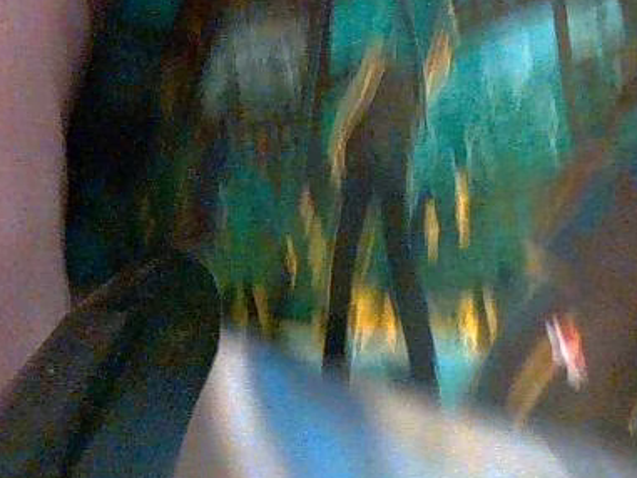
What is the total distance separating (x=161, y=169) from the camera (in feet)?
0.451

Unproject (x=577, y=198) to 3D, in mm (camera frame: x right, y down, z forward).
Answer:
(35, -6, 88)

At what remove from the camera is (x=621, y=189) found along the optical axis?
0.283 feet

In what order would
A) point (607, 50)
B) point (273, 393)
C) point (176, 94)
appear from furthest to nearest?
point (176, 94) > point (273, 393) > point (607, 50)

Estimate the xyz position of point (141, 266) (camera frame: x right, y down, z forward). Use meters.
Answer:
(-0.023, 0.003, 0.090)

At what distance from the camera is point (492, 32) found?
0.105 meters

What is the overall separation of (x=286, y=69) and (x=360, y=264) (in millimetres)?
44

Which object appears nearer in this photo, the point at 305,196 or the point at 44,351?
the point at 44,351

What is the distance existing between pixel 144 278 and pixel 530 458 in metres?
0.058

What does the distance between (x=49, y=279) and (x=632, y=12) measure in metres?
0.094

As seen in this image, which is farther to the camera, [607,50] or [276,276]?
[276,276]

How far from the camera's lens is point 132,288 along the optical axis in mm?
85

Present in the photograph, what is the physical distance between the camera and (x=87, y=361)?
0.071 meters

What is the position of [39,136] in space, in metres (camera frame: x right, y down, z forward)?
(-0.044, -0.016, 0.111)

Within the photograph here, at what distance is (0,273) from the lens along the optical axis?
3.76 inches

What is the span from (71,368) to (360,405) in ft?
0.159

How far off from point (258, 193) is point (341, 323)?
0.031m

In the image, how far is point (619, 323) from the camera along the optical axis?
0.082 m

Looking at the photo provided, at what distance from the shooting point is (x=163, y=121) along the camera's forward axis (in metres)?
0.140

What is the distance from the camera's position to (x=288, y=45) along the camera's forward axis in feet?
0.429

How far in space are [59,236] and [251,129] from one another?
39 mm

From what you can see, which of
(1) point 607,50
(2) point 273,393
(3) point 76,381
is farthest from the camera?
(2) point 273,393
